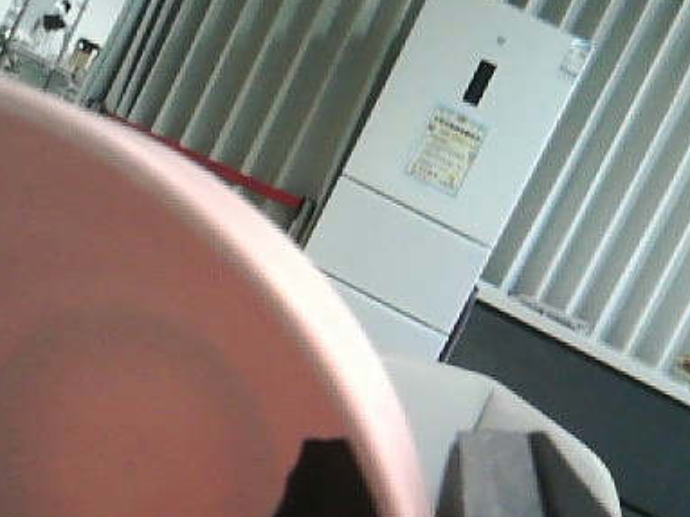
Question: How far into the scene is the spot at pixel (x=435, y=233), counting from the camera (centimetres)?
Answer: Its depth is about 288.7 centimetres.

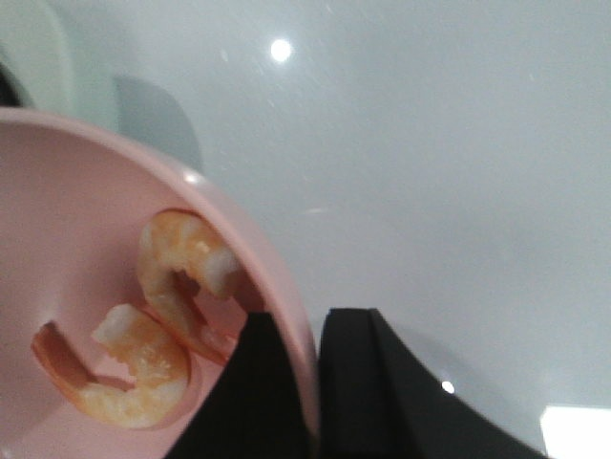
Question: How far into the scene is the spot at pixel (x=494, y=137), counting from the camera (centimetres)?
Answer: Its depth is about 19.7 centimetres.

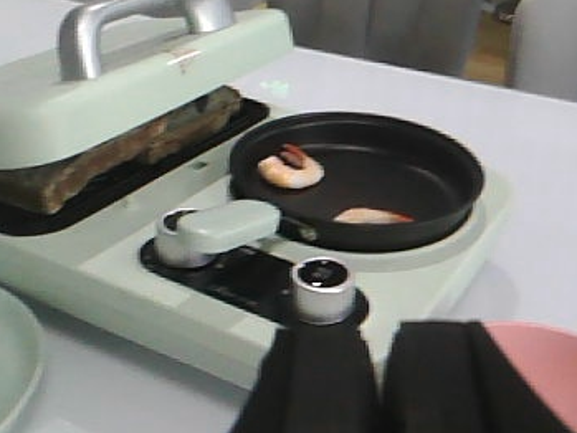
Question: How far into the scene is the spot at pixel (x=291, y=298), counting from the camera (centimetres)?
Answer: Its depth is about 41.5 centimetres.

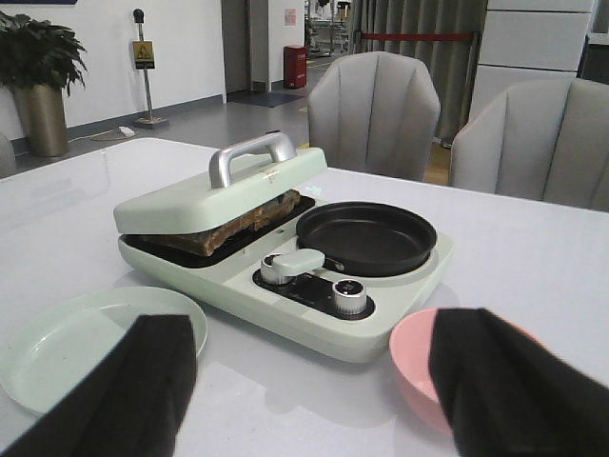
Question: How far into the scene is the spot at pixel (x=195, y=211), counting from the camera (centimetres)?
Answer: Its depth is about 46.7 centimetres.

